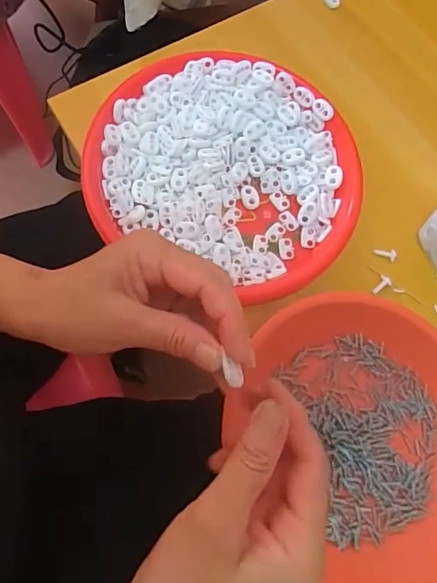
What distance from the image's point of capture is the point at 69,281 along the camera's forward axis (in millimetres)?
274

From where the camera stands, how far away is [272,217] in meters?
0.42

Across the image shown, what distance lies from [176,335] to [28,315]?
0.09 m

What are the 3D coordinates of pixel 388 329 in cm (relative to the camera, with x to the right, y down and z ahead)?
(13.2, 2.4, 40.3)

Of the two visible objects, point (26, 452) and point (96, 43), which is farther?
point (96, 43)

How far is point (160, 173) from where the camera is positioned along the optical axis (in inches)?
16.10

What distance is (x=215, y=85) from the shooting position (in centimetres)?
41.9

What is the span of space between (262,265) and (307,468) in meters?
0.18

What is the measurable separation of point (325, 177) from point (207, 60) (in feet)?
0.51

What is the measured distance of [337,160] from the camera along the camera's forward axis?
0.43 m

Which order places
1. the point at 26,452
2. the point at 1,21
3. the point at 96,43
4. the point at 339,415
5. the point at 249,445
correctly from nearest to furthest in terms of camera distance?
the point at 249,445 < the point at 339,415 < the point at 26,452 < the point at 1,21 < the point at 96,43

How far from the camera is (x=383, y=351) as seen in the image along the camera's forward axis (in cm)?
41.2

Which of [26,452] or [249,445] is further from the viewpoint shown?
[26,452]

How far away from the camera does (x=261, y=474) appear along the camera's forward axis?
254 millimetres

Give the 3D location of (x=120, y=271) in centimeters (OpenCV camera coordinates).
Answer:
(-5.4, -1.3, 26.5)

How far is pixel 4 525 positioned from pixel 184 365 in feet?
1.15

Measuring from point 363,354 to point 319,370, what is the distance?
0.04 metres

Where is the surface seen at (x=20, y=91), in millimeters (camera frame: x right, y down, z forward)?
(-354, -356, 779)

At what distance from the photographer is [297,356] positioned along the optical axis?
0.41 m

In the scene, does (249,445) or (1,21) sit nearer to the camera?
(249,445)

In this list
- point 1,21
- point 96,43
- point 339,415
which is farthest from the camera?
point 96,43

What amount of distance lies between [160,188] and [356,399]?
0.23 metres

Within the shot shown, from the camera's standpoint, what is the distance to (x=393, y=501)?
0.39 metres
